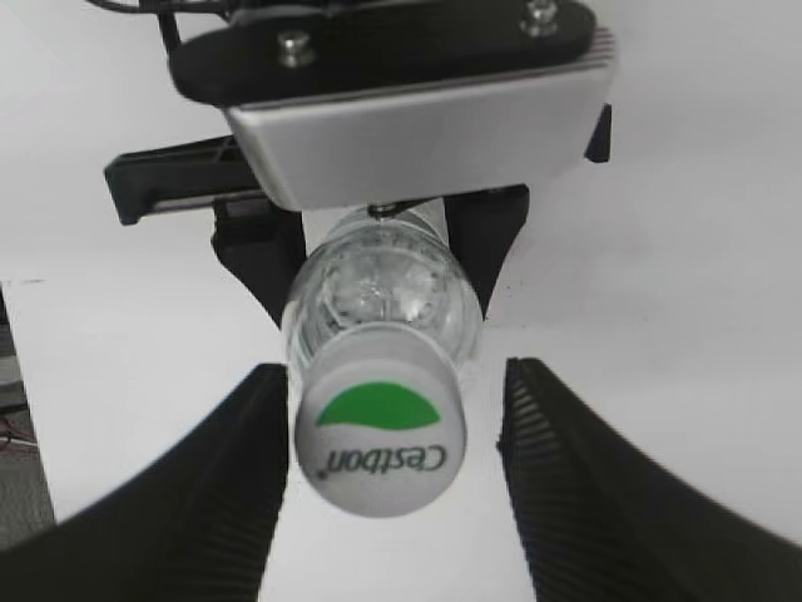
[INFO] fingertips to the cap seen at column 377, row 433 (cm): 1.4
